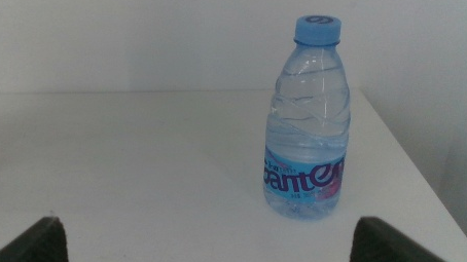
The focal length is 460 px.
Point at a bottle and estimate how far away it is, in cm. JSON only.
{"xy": [309, 121], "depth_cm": 36.0}
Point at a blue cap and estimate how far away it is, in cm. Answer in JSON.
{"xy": [318, 27], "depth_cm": 33.4}
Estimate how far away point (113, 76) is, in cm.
63.3
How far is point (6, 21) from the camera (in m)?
0.599
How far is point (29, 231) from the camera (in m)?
0.107
